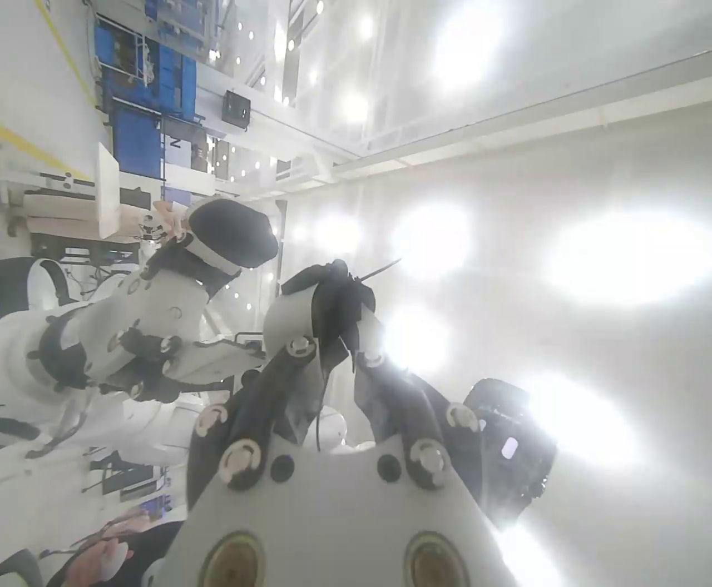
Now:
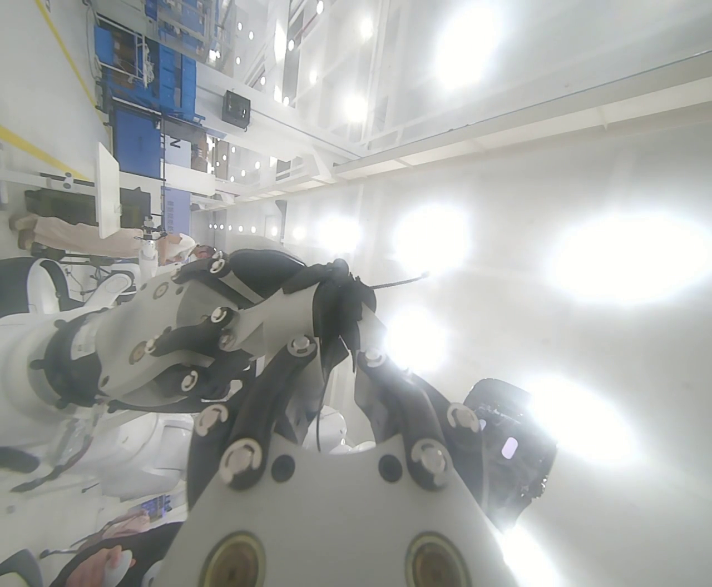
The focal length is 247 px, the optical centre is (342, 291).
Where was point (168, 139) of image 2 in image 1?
[168, 139]
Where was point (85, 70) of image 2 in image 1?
[85, 70]
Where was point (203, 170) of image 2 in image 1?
[203, 170]
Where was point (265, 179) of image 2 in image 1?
[265, 179]
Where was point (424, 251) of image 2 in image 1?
[424, 251]
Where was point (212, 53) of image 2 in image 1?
[212, 53]
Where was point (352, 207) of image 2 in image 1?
[352, 207]
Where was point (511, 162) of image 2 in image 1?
[511, 162]
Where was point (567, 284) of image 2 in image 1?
[567, 284]
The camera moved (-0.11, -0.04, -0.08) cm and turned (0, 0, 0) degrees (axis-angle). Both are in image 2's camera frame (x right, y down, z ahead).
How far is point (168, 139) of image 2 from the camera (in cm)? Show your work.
In image 1: (168, 139)
Lens distortion: small
Without the rotation = (168, 139) rotated by (0, 0, 0) degrees = (168, 139)
Parallax in x = 168 - 168 = 0 px, too small to triangulate
Estimated depth ≈ 529.6 cm
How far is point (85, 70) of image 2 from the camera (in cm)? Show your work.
In image 1: (85, 70)
Lens distortion: small
Without the rotation = (85, 70) rotated by (0, 0, 0) degrees = (85, 70)
Parallax in x = 85 - 85 = 0 px, too small to triangulate
Estimated depth ≈ 366.7 cm
